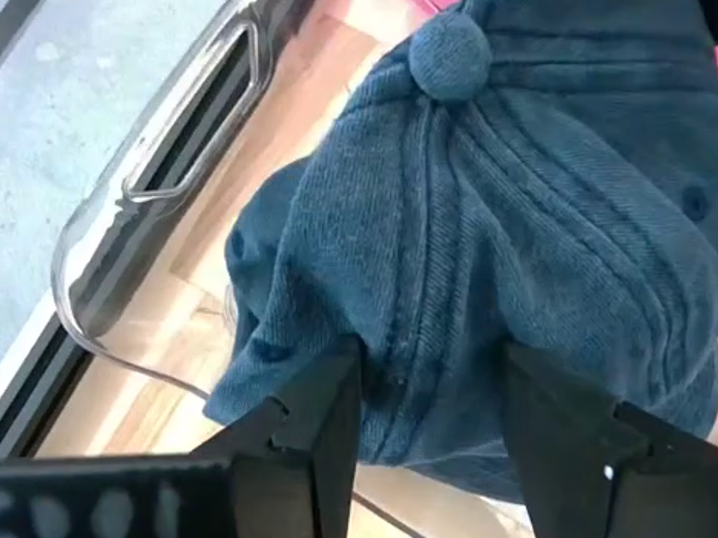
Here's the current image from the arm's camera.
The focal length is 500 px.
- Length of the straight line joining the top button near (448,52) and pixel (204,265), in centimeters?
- 19.9 cm.
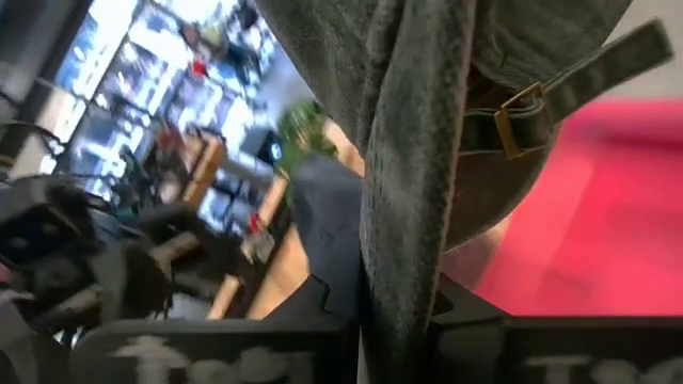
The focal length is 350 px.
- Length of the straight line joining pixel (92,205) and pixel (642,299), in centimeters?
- 41.3 cm.
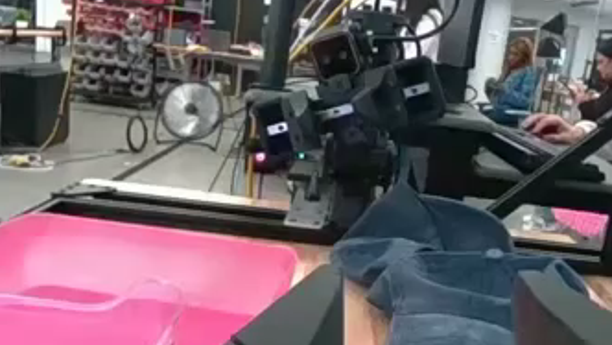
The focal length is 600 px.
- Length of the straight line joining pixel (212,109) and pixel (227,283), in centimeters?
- 366.7 cm.
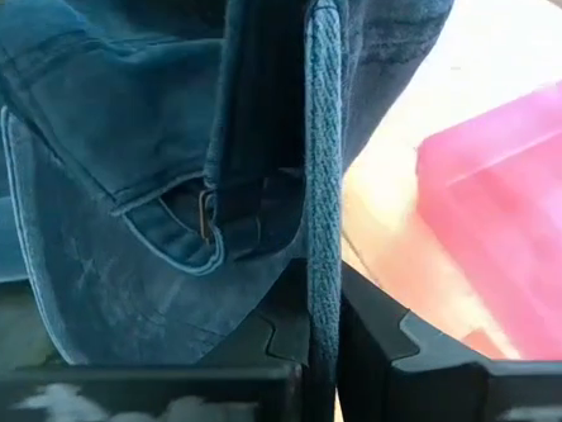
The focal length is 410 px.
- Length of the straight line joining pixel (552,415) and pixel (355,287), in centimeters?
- 5.0 cm.
